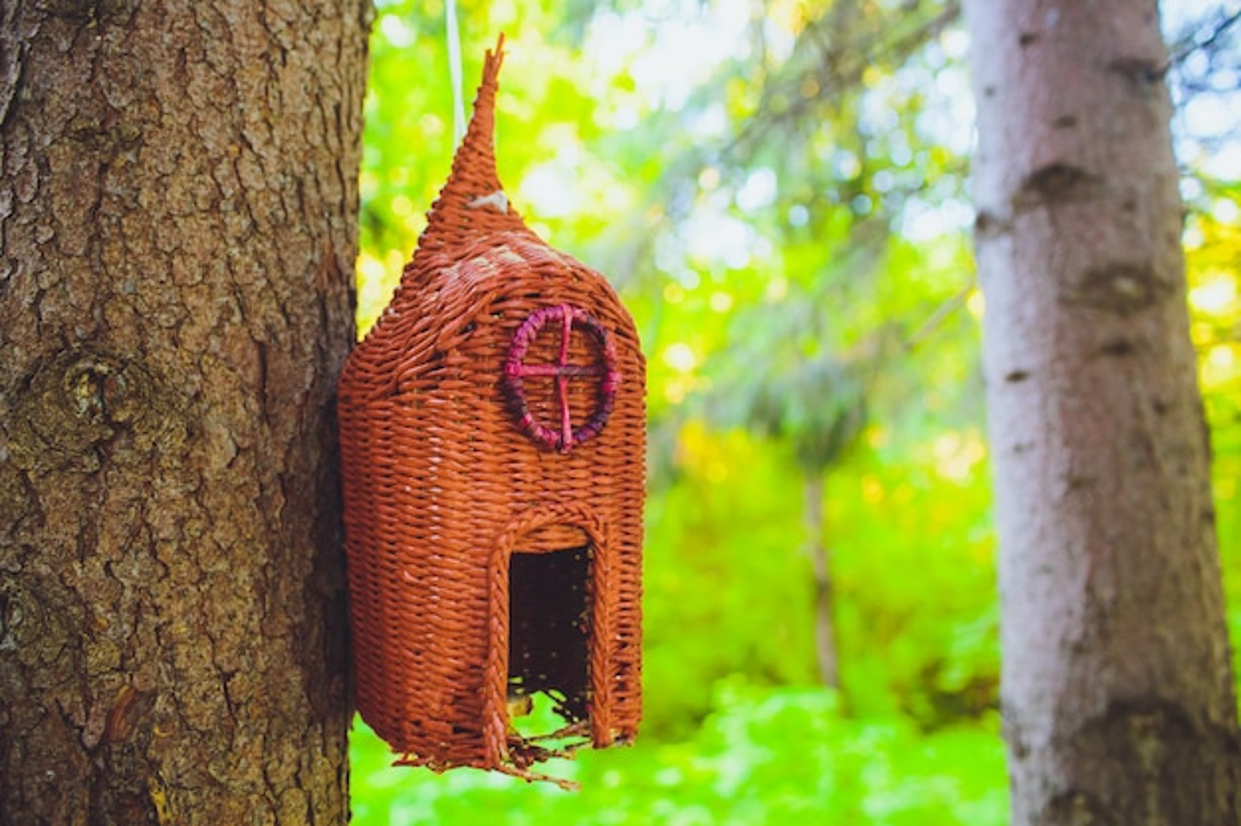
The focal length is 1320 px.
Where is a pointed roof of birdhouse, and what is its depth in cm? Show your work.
Position in the image: (470, 189)
Edges: (421, 280), (502, 34)
Apparent size = √((502 − 421)² + (280 − 34)²) = 259 px
Actual size ≈ 13.2 cm
Distance from the camera = focal length × actual size ÷ apparent size = 1320 × 13.2 ÷ 259 = 67.3 cm
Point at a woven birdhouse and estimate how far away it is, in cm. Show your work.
Position in the image: (494, 486)
Edges: (494, 52), (494, 765)
Apparent size = 765 − 52 = 713 px
Actual size ≈ 33.8 cm
Distance from the camera = focal length × actual size ÷ apparent size = 1320 × 33.8 ÷ 713 = 62.6 cm
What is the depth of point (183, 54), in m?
0.643
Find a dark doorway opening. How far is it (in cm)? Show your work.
Position in the image: (550, 640)
Edges: (546, 735), (552, 551)
Apparent size = √((552 − 546)² + (735 − 551)²) = 184 px
Actual size ≈ 10.4 cm
Distance from the camera = focal length × actual size ÷ apparent size = 1320 × 10.4 ÷ 184 = 74.6 cm
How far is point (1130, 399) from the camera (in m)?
0.862
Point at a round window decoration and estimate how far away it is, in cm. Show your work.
Position in the image: (562, 375)
Edges: (562, 452), (564, 304)
Apparent size = √((564 − 562)² + (452 − 304)²) = 148 px
Actual size ≈ 7.0 cm
Distance from the camera = focal length × actual size ÷ apparent size = 1320 × 7.0 ÷ 148 = 62.4 cm
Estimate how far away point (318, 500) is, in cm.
66.3
